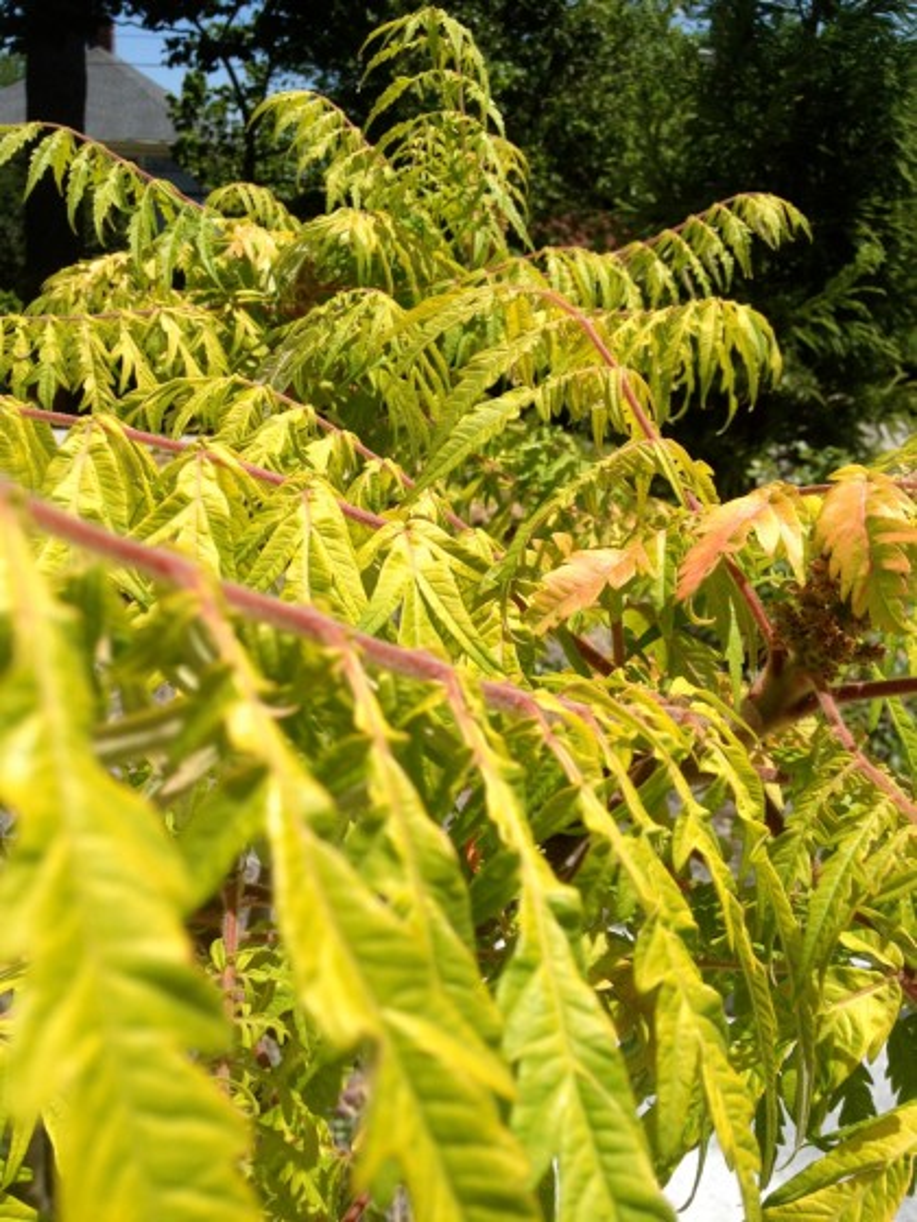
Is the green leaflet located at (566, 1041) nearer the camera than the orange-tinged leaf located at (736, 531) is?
yep
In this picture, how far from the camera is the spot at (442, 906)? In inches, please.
16in
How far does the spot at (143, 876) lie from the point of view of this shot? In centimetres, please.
34cm
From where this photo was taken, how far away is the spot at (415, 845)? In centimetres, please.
42cm
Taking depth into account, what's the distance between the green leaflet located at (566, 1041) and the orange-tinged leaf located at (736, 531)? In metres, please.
0.26m
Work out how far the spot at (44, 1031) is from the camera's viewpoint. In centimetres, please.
33cm
